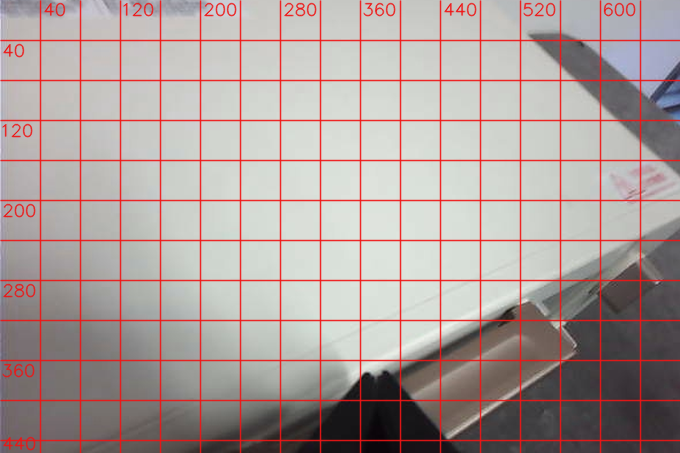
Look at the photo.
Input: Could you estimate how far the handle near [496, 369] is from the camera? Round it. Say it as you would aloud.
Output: Nineteen centimetres
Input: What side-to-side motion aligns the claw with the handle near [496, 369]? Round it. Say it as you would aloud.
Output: Four centimetres right
